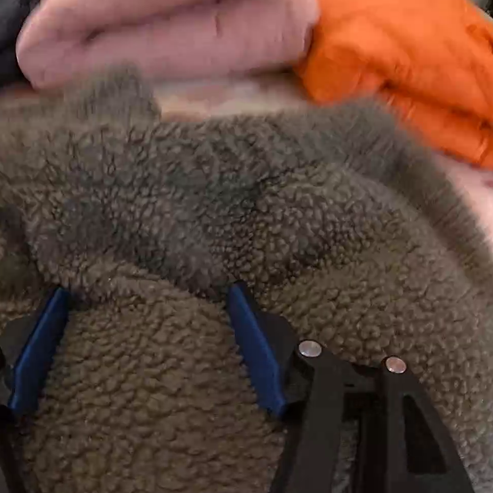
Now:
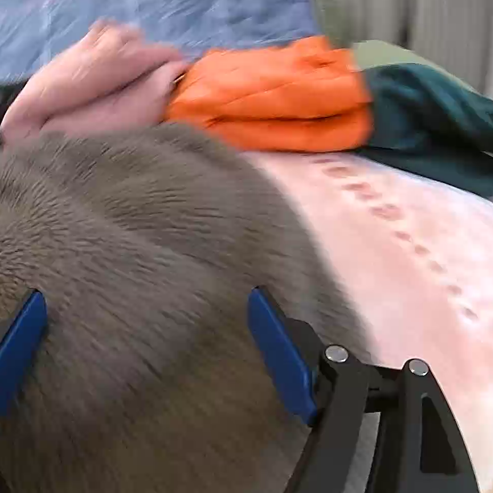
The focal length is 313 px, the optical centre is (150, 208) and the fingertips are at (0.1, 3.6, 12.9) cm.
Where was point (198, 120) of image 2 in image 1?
[369, 83]
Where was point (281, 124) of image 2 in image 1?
[458, 118]
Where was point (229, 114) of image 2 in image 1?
[411, 85]
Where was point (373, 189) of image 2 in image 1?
out of view
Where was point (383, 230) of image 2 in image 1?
out of view
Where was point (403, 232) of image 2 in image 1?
out of view
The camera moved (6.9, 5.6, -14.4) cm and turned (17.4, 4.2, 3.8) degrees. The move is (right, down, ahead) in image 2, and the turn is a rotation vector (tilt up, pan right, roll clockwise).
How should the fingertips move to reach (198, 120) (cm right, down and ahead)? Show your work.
In image 1: (369, 83)
Lens distortion: too large to triangulate
Estimated depth ≈ 32.7 cm
Right of the camera ≈ 5.2 cm
Down from the camera ≈ -9.5 cm
Offset = (right, down, depth) - fingertips = (5.2, -9.5, 32.7) - (0.1, 3.6, 12.9) = (5.1, -13.1, 19.8) cm
If I closed now, would that point be between the fingertips? no
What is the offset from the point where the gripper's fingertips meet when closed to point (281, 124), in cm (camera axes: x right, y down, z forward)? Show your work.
In image 1: (458, 118)
Lens distortion: too large to triangulate
Estimated depth ≈ 30.7 cm
Right of the camera ≈ 14.1 cm
Down from the camera ≈ -9.0 cm
Offset = (right, down, depth) - fingertips = (14.1, -9.0, 30.7) - (0.1, 3.6, 12.9) = (14.0, -12.6, 17.8) cm
If I closed now, would that point be between the fingertips? no
